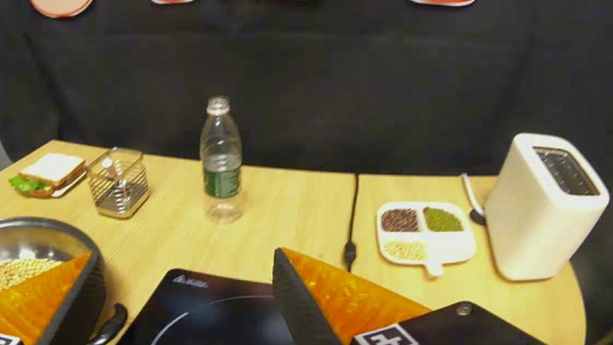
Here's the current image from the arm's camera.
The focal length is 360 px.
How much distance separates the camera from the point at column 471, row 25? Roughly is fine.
I'd say 22 in.
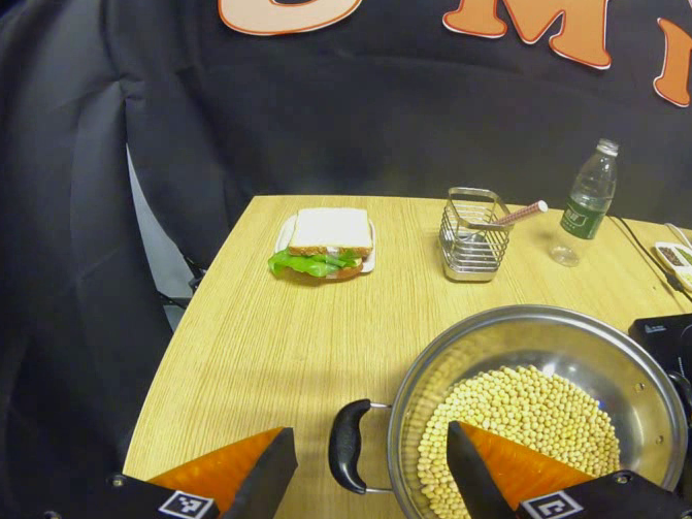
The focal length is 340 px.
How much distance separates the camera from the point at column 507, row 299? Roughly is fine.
I'd say 14 in.
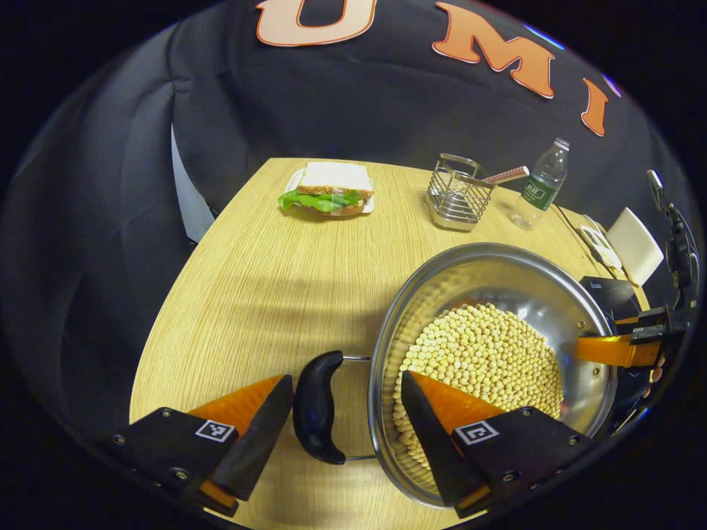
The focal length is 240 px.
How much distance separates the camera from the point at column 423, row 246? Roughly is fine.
I'd say 11 in.
